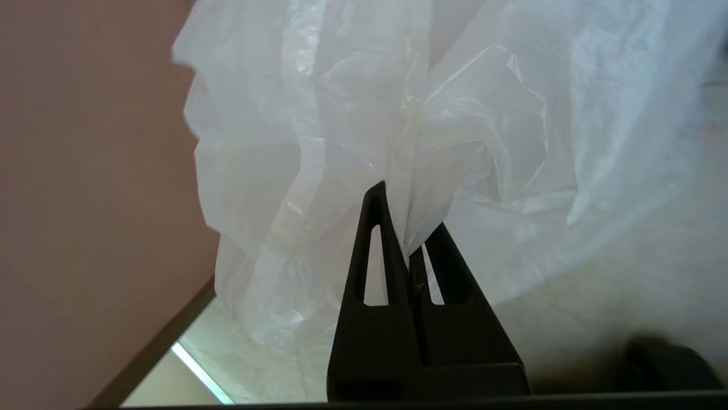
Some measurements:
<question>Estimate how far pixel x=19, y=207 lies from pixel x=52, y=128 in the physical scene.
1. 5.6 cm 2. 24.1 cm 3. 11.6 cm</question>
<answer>1</answer>
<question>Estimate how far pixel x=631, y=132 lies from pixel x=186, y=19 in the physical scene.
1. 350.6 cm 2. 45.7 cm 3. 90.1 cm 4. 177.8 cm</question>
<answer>2</answer>
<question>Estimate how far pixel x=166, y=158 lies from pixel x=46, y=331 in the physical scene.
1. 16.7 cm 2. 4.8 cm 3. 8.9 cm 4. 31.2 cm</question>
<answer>1</answer>
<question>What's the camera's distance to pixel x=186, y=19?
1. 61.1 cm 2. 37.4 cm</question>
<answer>2</answer>
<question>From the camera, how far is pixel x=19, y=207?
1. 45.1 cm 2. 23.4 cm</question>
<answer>2</answer>
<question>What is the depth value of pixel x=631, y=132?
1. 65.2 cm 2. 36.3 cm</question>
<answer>2</answer>
